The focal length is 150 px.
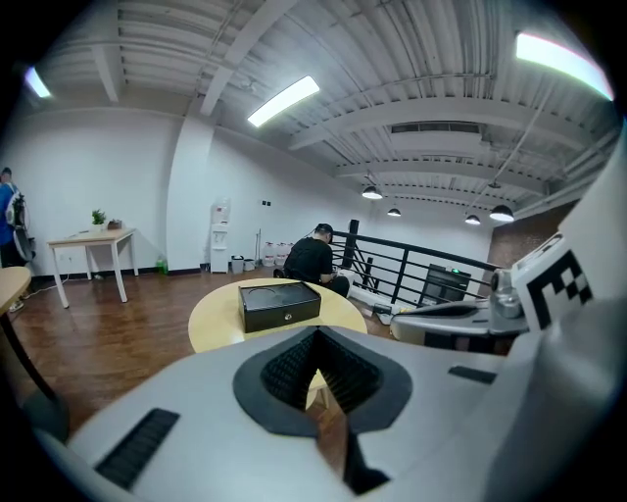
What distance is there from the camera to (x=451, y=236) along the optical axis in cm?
431.6

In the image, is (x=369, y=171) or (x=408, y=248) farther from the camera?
(x=369, y=171)

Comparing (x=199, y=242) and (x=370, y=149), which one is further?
(x=370, y=149)

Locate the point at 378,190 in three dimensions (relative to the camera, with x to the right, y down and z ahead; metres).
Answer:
(1.493, -1.496, 3.247)

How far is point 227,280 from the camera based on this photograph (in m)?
2.103

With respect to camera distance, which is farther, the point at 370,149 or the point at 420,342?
the point at 370,149

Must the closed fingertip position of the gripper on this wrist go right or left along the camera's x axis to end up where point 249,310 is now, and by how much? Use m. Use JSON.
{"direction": "left", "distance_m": 0.180}

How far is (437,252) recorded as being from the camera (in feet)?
5.006

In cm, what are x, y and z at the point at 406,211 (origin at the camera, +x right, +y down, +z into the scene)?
(358.4, -166.9, 528.3)

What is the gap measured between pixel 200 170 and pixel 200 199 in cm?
47.4

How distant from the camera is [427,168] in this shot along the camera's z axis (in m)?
2.611

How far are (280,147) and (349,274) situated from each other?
298.0 cm

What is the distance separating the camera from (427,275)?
524.1cm

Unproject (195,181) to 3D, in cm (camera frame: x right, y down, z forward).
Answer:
(-189.3, -111.6, 180.9)

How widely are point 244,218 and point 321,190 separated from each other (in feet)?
7.531

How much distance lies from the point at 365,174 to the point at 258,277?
3611 millimetres

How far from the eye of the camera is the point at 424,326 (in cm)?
11.1

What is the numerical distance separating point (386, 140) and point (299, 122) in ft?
5.753

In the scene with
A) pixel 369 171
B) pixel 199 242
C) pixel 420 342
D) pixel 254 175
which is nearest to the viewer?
pixel 420 342

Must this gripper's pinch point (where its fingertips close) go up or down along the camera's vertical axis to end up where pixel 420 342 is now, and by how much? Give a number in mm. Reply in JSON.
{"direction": "down", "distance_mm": 33}

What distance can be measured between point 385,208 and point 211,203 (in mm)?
6046

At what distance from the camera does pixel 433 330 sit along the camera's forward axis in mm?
102

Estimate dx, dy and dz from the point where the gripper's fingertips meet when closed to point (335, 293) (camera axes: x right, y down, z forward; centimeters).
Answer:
(8.4, 14.3, 58.5)

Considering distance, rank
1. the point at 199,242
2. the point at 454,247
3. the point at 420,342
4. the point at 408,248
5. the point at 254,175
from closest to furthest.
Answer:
the point at 420,342 → the point at 408,248 → the point at 199,242 → the point at 254,175 → the point at 454,247

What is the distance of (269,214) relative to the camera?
3098 millimetres

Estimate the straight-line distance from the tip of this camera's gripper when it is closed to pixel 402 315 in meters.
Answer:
0.102

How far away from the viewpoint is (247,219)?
275.7 centimetres
